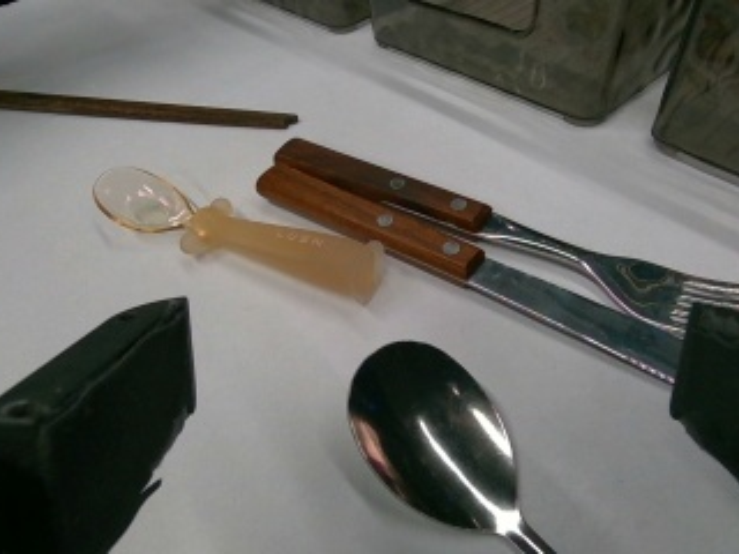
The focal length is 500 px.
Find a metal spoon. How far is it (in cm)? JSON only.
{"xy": [435, 442], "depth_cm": 12.1}
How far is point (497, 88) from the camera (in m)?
0.24
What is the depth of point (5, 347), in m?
0.18
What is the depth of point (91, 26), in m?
0.38
